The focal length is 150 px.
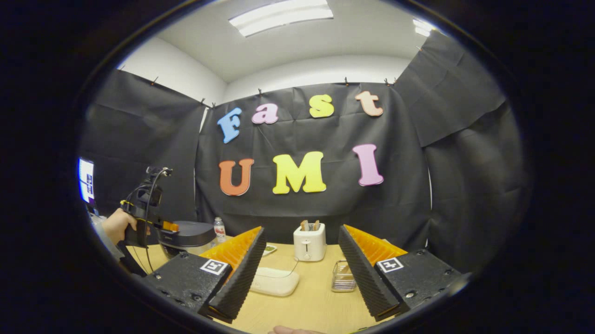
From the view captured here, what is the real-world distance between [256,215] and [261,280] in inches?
25.39

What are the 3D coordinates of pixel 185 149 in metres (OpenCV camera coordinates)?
(-1.011, -0.215, 1.053)

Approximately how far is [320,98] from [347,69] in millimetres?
857

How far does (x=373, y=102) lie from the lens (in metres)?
1.021

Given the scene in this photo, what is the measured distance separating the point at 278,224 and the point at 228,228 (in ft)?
1.343

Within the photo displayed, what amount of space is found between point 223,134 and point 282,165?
67.8cm

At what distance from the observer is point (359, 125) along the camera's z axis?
1004 mm

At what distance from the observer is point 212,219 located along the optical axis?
1.007 metres

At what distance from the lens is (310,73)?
1519mm

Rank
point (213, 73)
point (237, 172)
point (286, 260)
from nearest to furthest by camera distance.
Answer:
point (286, 260) → point (237, 172) → point (213, 73)

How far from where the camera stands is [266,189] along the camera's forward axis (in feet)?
3.346

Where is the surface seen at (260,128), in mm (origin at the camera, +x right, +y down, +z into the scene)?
(-314, -386, 1161)

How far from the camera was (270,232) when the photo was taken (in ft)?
3.051

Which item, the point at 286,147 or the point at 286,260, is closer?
the point at 286,260

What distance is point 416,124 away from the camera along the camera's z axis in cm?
81.4

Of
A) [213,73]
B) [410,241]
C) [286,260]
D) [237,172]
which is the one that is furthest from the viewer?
[213,73]

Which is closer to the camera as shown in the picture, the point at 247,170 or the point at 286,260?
the point at 286,260

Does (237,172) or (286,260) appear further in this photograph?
(237,172)

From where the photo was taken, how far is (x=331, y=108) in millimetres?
1112

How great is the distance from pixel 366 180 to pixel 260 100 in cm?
120.8

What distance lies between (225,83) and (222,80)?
101 millimetres

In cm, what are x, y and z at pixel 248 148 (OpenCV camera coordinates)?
(-39.3, -19.2, 112.5)

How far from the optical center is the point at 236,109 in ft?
4.198
